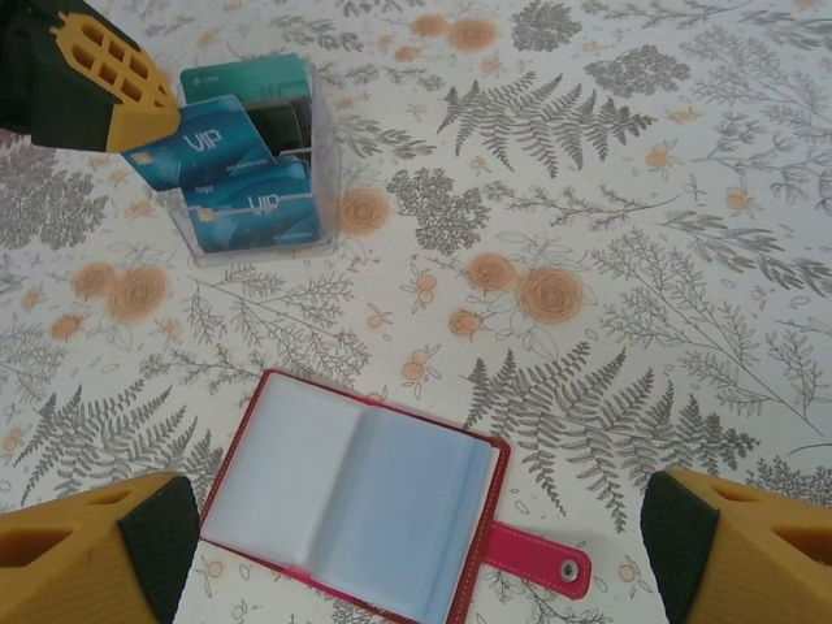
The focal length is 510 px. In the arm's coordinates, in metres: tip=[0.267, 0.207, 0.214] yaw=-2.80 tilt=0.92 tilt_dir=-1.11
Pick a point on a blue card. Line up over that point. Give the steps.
Blue card: at (217, 146)
Spot straight below the gripper: (478, 536)
Offset right in the picture ≈ -0.139 m
Offset up in the picture ≈ 0.214 m
Picture right, in the arm's axes = (cos(yaw), sin(yaw)) = (cos(-2.80), sin(-2.80)) = (-0.942, -0.335)
Picture up, in the arm's axes = (-sin(yaw), cos(yaw)) = (0.335, -0.942)
Move = offset right × picture right + offset up × picture up = -0.139 × (-0.942, -0.335) + 0.214 × (0.335, -0.942) = (0.203, -0.155) m
New position = tip + move = (0.267, 0.207) + (0.203, -0.155) = (0.470, 0.052) m
Length of the move = √(0.203² + (-0.155)²) = 0.255 m
Already lined up (within 0.02 m)? 0.255 ≥ 0.02, so no
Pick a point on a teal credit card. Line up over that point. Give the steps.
Teal credit card: at (267, 77)
Spot straight below the gripper: (478, 536)
Offset right in the picture ≈ -0.124 m
Offset up in the picture ≈ 0.289 m
Picture right, in the arm's axes = (cos(yaw), sin(yaw)) = (cos(-2.80), sin(-2.80)) = (-0.942, -0.335)
Picture up, in the arm's axes = (-sin(yaw), cos(yaw)) = (0.335, -0.942)
Move = offset right × picture right + offset up × picture up = -0.124 × (-0.942, -0.335) + 0.289 × (0.335, -0.942) = (0.214, -0.231) m
New position = tip + move = (0.267, 0.207) + (0.214, -0.231) = (0.481, -0.024) m
Length of the move = √(0.214² + (-0.231)²) = 0.315 m
Already lined up (within 0.02 m)? 0.315 ≥ 0.02, so no
